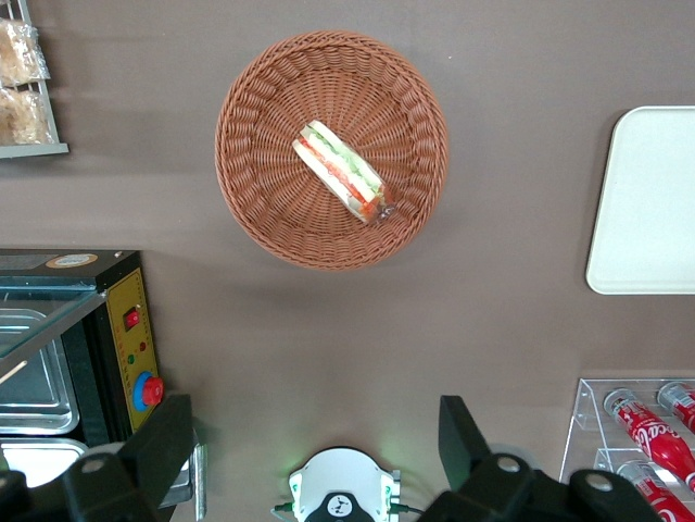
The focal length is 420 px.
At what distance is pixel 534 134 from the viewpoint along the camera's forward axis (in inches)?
22.35

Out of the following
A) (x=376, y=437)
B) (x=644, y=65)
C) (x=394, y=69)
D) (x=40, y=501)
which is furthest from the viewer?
(x=376, y=437)

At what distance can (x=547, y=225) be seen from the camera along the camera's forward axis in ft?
2.00

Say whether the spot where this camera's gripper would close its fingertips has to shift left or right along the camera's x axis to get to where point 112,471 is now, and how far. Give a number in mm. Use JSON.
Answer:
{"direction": "left", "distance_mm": 47}

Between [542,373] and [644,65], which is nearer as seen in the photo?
[644,65]

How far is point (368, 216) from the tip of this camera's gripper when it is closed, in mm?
350

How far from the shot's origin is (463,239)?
618 mm

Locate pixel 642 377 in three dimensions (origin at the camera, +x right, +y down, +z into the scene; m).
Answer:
(0.482, 0.183, 0.691)

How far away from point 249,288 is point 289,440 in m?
0.29

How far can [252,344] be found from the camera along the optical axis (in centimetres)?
67.9

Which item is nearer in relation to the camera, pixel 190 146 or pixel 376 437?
pixel 190 146

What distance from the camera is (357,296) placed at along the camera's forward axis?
0.65 metres

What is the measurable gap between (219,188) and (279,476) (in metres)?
0.53

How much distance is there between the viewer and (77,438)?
0.59 metres

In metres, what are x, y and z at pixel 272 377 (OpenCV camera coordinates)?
(-0.130, 0.185, 0.700)

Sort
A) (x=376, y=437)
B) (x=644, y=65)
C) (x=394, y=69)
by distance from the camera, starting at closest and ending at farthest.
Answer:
1. (x=394, y=69)
2. (x=644, y=65)
3. (x=376, y=437)

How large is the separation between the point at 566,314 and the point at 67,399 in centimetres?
73.3

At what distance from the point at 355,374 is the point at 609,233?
1.450 feet

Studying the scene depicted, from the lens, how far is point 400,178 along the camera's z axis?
1.897 feet

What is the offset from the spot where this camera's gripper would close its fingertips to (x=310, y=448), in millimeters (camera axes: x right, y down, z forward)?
(-60, 271, 584)

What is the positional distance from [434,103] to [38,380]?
2.055ft

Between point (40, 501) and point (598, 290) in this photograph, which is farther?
point (598, 290)

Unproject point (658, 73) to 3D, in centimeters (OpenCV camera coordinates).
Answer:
(39.7, -24.9, 54.1)

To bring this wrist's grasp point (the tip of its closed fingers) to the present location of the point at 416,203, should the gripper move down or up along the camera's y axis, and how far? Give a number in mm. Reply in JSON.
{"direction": "up", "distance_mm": 136}

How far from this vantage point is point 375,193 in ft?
1.55

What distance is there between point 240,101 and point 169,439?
0.47m

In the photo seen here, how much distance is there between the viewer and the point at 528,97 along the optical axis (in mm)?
552
